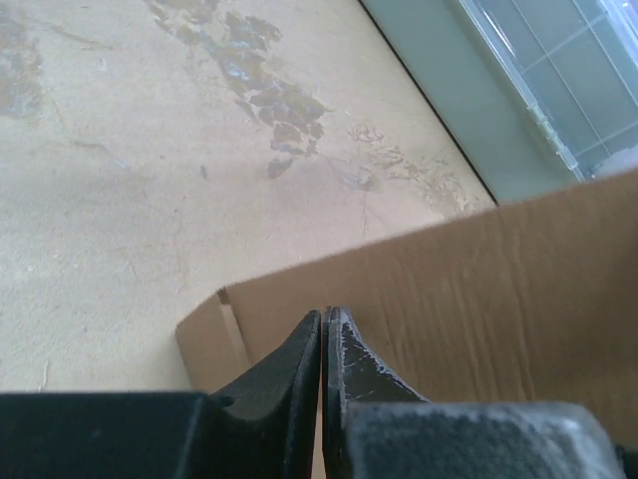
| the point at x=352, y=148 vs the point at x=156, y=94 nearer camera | The point at x=156, y=94. |
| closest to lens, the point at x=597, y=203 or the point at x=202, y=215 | The point at x=597, y=203. |
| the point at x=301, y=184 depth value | 35.5 centimetres. |
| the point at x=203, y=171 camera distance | 30.4 centimetres. |
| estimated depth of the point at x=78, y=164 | 25.5 centimetres. |
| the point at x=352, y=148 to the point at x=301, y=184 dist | 8.7 centimetres. |
